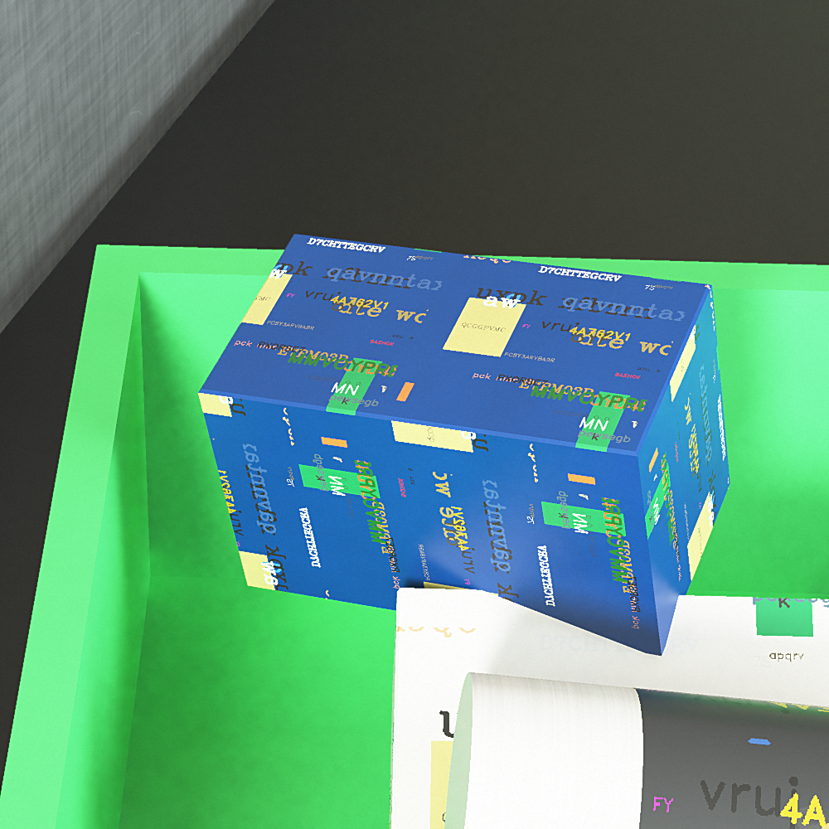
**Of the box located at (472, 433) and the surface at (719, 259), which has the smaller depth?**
box located at (472, 433)

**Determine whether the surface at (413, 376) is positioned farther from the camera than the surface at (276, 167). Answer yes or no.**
no

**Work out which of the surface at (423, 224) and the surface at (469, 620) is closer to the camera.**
surface at (469, 620)

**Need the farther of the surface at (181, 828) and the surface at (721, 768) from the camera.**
surface at (181, 828)

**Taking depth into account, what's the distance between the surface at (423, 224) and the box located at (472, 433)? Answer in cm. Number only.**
37.6

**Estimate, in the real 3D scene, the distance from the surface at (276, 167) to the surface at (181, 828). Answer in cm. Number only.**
36.2

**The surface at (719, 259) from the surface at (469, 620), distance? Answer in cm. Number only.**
35.2

